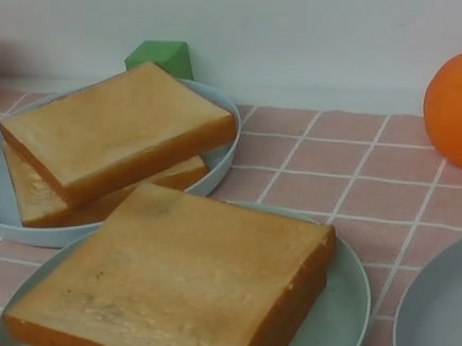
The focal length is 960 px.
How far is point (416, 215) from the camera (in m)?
0.530
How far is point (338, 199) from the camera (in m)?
0.557
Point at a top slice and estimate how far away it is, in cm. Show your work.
Pixel: (135, 123)
Endpoints: (30, 166), (204, 98)
Size in pixels = sqrt((204 - 30)^2 + (166 - 98)^2) = 187 px
Actual size: about 11.6 cm
Distance from the camera = focal length * actual size / size in pixels = 960 * 11.6 / 187 = 59.6 cm
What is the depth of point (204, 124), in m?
0.583
